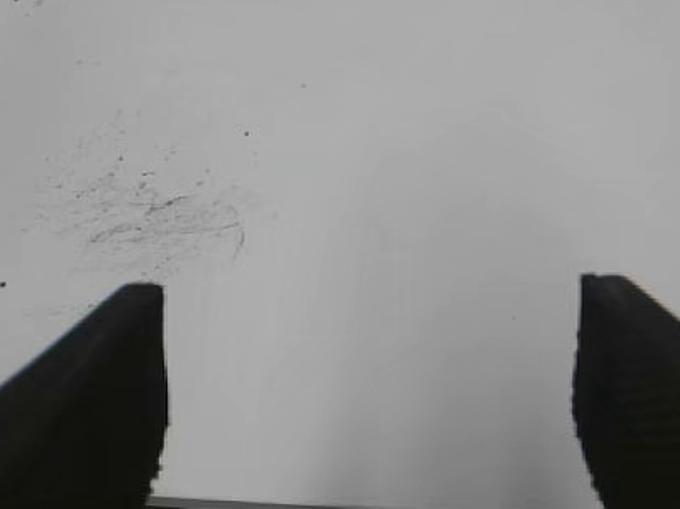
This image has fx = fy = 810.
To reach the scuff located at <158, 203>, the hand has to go left.
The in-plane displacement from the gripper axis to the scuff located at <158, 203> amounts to 10.3 cm left and 10.7 cm down.
